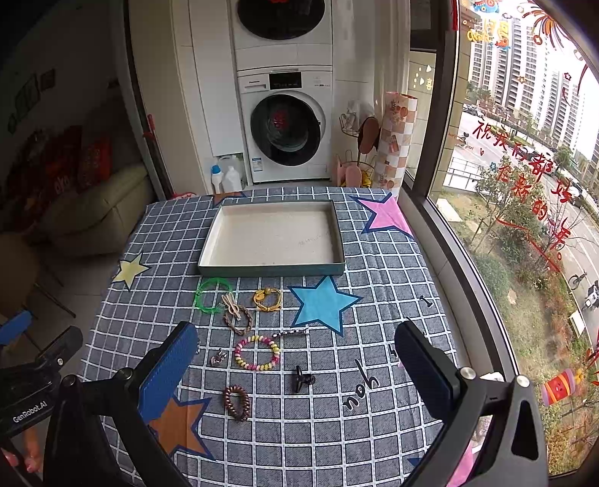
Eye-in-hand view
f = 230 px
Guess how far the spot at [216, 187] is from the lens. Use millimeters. Roughly 1526 mm.
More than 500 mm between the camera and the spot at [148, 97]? Yes
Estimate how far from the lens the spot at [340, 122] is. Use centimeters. Close to 139.2 cm.
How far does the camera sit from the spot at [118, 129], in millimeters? That's 1114 mm.
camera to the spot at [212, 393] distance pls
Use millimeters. It's roughly 291 mm from the lens.
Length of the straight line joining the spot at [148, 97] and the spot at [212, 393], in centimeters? About 140.0 cm.
